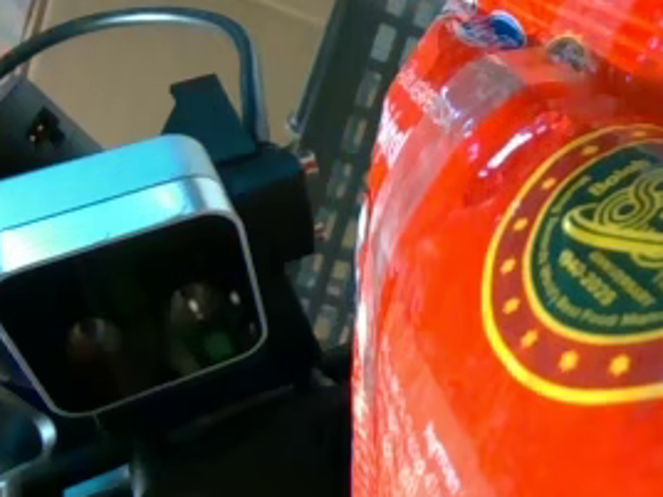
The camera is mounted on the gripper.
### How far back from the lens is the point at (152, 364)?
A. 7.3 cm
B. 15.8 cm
B

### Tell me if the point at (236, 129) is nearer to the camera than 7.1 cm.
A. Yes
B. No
B

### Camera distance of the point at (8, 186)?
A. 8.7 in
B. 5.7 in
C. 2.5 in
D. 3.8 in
B

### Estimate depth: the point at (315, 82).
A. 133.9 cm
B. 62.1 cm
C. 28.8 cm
B

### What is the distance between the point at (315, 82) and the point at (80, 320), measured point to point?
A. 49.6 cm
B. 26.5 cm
A

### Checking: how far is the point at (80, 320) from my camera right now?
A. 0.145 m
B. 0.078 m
A

